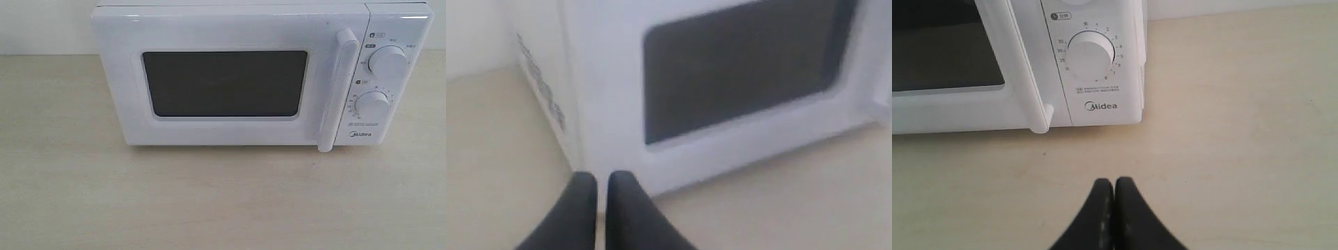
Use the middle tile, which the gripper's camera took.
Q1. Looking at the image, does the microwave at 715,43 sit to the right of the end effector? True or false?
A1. true

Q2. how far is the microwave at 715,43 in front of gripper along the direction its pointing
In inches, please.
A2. ~10.6 inches

